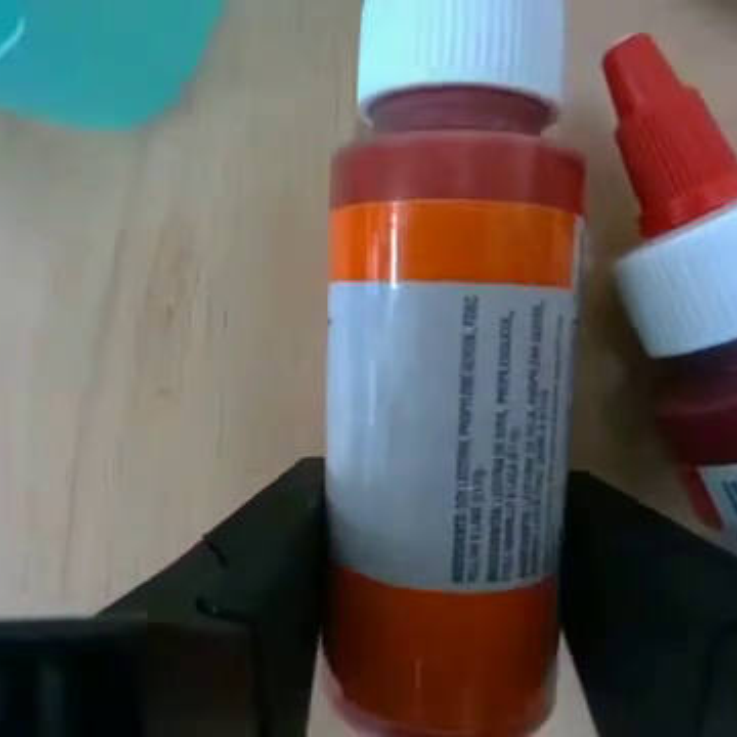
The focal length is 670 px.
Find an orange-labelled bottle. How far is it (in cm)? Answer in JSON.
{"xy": [455, 187], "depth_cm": 7.3}
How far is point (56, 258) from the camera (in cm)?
11.5
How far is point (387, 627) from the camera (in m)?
0.08
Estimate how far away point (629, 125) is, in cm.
8.5
